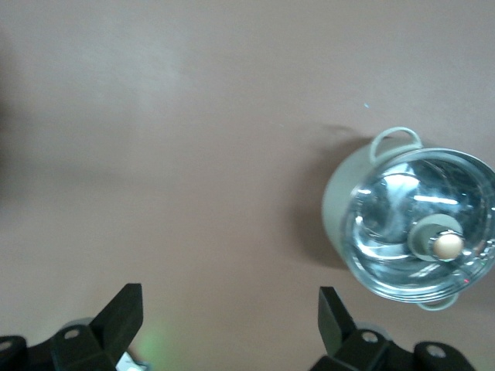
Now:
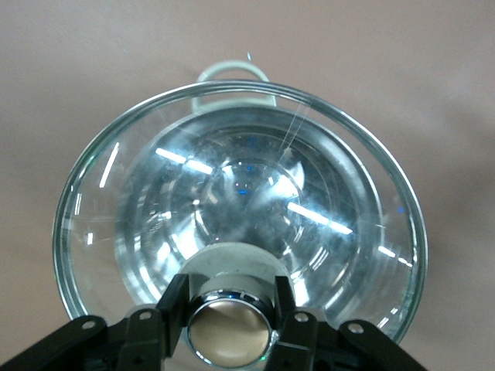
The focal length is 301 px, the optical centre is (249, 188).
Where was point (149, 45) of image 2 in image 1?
[298, 117]
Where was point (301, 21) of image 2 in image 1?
[397, 73]
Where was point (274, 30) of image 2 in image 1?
[380, 84]
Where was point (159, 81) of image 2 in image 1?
[309, 138]
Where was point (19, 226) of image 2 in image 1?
[232, 257]
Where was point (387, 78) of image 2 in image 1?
[465, 92]
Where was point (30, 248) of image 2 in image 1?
[241, 269]
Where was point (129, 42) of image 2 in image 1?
[284, 119]
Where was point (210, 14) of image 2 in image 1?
[335, 86]
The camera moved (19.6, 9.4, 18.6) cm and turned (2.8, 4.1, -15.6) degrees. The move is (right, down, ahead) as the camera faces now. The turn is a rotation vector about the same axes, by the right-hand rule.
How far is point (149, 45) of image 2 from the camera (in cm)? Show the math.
Same point in image 1: (298, 117)
Lens distortion: small
Without the rotation = (298, 117) rotated by (-2.8, -4.1, 15.6) degrees = (291, 145)
Parallax in x = 291 - 149 = 142 px
Pixels from centre = 291 - 249 = 42 px
Depth = (focal length * move right - pixels from centre * move ahead) / parallax = (301 * 19.6 - 42 * 18.6) / 142 = (5899.6 - 781.2) / 142 = 5118.4 / 142 = 36.0 cm
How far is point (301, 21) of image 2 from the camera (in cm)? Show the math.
Same point in image 1: (397, 73)
Lens distortion: small
Without the rotation = (397, 73) rotated by (-2.8, -4.1, 15.6) degrees = (392, 132)
Parallax in y = 132 - 21 = 111 px
Pixels from centre = 132 - 188 = -56 px
Depth = (focal length * move down - pixels from centre * move ahead) / parallax = (301 * 9.4 - (-56) * 18.6) / 111 = (2829.4 - (-1041.6)) / 111 = 3871 / 111 = 34.9 cm
